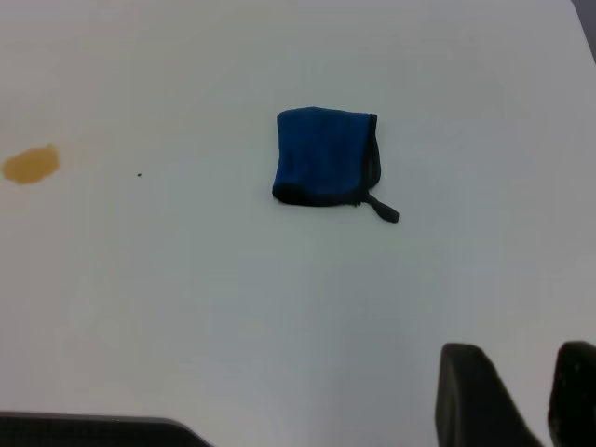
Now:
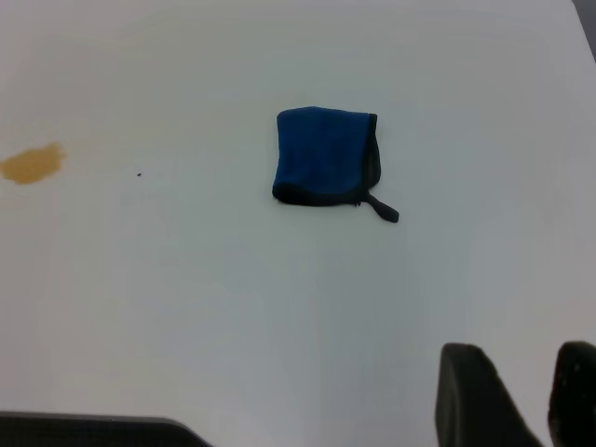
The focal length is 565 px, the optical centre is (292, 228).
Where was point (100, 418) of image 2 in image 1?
[99, 418]
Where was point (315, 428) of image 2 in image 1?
[315, 429]
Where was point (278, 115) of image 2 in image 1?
[279, 116]
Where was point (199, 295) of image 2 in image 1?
[199, 295]
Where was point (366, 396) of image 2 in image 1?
[366, 396]
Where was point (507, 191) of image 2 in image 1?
[507, 191]
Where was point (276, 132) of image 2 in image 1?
[276, 132]
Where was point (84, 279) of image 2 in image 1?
[84, 279]
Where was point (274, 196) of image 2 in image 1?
[274, 197]
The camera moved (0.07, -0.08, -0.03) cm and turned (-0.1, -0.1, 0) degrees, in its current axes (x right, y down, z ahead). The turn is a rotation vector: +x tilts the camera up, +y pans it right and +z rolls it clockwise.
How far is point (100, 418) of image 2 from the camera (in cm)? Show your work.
Same point in image 1: (99, 418)
Lens distortion: small
Corrected for the turn = (99, 418) rotated by (0.1, 0.1, 0) degrees = (100, 417)
Shift in y = 417 - 418 = -1 px, too small to triangulate
Depth: about 45.9 cm
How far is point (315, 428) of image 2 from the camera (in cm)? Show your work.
Same point in image 1: (315, 429)
Lens distortion: small
Corrected for the turn = (315, 429) rotated by (0.1, 0.1, 0) degrees = (316, 428)
Shift in x = 316 - 315 = 1 px, too small to triangulate
Depth: about 45.4 cm
